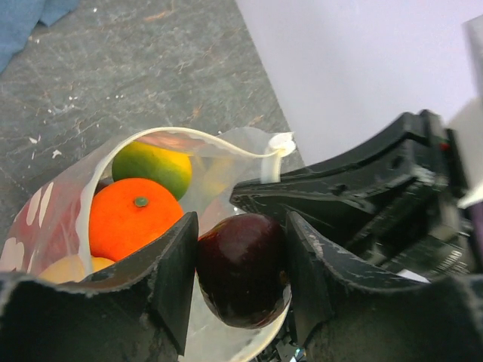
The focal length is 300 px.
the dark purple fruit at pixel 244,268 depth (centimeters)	12
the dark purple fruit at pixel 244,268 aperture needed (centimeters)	4
